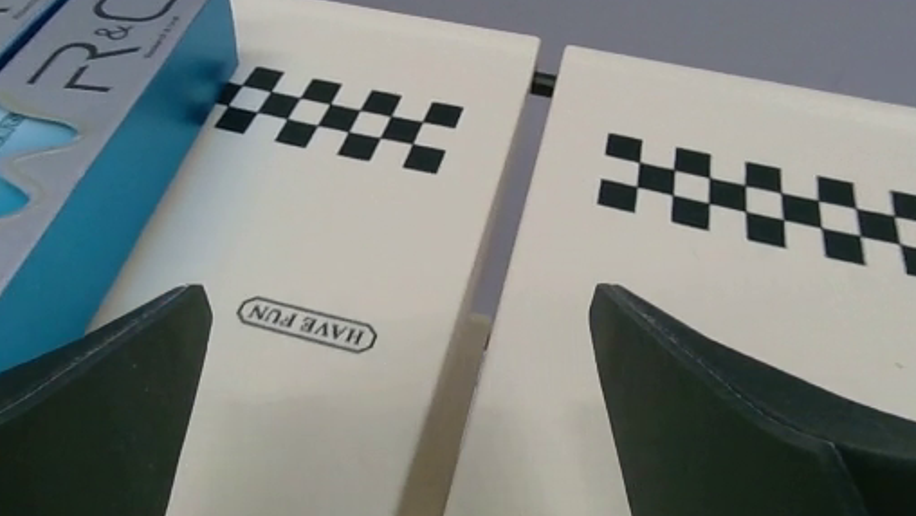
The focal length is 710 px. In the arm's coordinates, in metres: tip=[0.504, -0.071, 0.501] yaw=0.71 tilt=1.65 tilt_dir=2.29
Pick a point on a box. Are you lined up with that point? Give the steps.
Box: at (78, 136)
Where the gripper would land, going straight down: (388, 412)
Offset right in the image: about -0.087 m
Offset up in the image: about 0.058 m
Image right, in the arm's axes = (cos(yaw), sin(yaw)) = (cos(0.71), sin(0.71)) = (0.758, 0.652)
Image up, in the arm's axes = (-sin(yaw), cos(yaw)) = (-0.652, 0.758)
Move = offset right * image right + offset up * image up = -0.087 * (0.758, 0.652) + 0.058 * (-0.652, 0.758) = (-0.104, -0.013) m
New position = tip + move = (0.504, -0.071) + (-0.104, -0.013) = (0.400, -0.084) m
Distance to move = sqrt((-0.104)^2 + (-0.013)^2) = 0.105 m
Lined up (within 0.02 m)? 0.105 >= 0.02, so no
